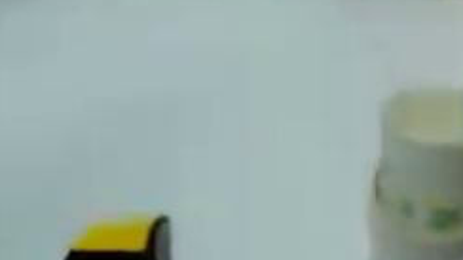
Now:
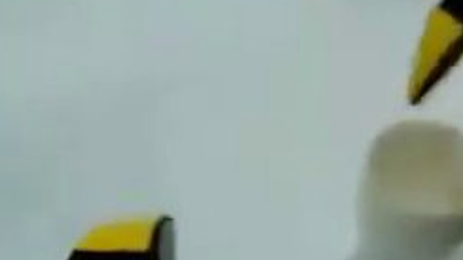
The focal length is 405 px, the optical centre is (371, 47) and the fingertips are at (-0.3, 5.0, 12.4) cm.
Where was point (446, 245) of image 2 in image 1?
[458, 251]
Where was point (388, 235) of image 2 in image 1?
[400, 245]
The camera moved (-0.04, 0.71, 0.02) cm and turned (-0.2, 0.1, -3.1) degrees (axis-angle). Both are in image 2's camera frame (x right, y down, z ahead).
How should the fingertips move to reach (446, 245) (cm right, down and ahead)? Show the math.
Same point in image 1: (458, 251)
Lens distortion: too large to triangulate
Depth by eye ≈ 20.9 cm
Right of the camera ≈ 4.3 cm
Down from the camera ≈ 11.3 cm
Offset = (right, down, depth) - fingertips = (4.3, 11.3, 20.9) - (-0.3, 5.0, 12.4) = (4.6, 6.3, 8.5) cm
If I closed now, would that point be between the fingertips? no
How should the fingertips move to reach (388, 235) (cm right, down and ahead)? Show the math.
Same point in image 1: (400, 245)
Lens distortion: too large to triangulate
Depth by eye ≈ 20.9 cm
Right of the camera ≈ 0.9 cm
Down from the camera ≈ 10.5 cm
Offset = (right, down, depth) - fingertips = (0.9, 10.5, 20.9) - (-0.3, 5.0, 12.4) = (1.2, 5.5, 8.5) cm
If I closed now, would that point be between the fingertips? no
